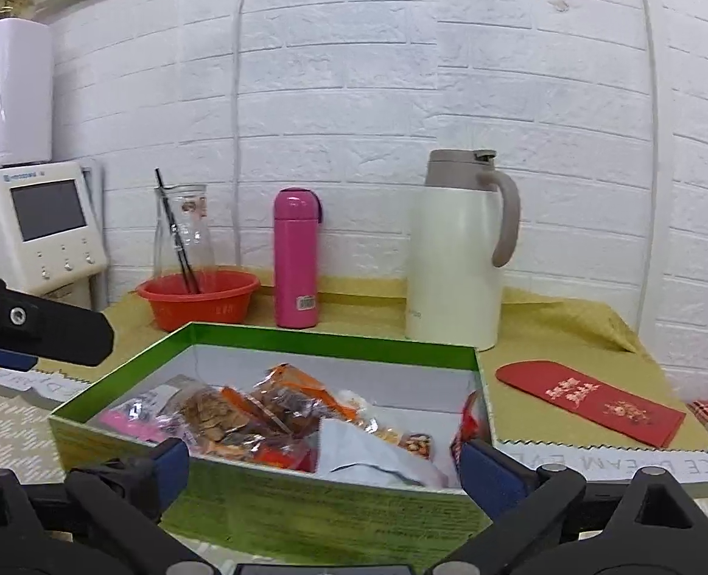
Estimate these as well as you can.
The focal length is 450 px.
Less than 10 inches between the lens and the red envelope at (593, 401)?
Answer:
No
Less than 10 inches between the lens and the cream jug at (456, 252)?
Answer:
No
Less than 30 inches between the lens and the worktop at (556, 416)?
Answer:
Yes
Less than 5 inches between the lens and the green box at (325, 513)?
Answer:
No
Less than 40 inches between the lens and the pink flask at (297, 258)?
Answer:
Yes
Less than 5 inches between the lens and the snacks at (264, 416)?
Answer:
No
